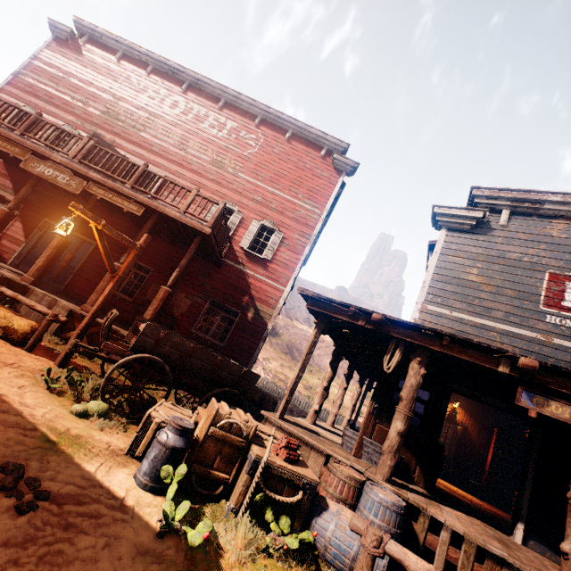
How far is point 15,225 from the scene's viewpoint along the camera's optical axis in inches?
455

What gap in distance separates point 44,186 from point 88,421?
12.4 meters

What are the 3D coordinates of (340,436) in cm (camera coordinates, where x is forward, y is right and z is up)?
(828, 159, -439)

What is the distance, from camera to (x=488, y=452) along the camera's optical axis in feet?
38.8

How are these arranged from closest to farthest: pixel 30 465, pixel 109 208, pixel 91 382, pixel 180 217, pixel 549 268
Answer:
pixel 30 465 → pixel 91 382 → pixel 549 268 → pixel 180 217 → pixel 109 208

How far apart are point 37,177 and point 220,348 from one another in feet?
27.5

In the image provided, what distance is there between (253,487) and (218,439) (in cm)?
75

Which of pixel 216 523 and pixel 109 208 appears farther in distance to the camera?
pixel 109 208

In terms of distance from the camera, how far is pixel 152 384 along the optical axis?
8258mm

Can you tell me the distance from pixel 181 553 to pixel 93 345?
23.7 feet

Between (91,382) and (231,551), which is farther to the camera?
(91,382)

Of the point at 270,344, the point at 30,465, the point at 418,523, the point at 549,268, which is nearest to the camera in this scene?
the point at 30,465

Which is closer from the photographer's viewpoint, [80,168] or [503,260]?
[503,260]

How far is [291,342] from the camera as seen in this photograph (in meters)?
47.2

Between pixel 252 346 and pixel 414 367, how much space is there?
699cm

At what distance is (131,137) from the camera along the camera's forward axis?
517 inches

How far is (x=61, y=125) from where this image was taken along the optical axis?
12922 mm

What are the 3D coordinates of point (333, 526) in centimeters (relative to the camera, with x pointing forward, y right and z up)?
(363, 61, -307)

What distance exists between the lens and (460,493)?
28.6 ft

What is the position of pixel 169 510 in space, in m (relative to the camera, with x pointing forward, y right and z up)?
(2.88, -1.16, -2.27)

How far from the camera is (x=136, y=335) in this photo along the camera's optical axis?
250 inches

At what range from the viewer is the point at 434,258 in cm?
810

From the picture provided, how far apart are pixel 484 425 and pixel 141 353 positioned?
14014 millimetres
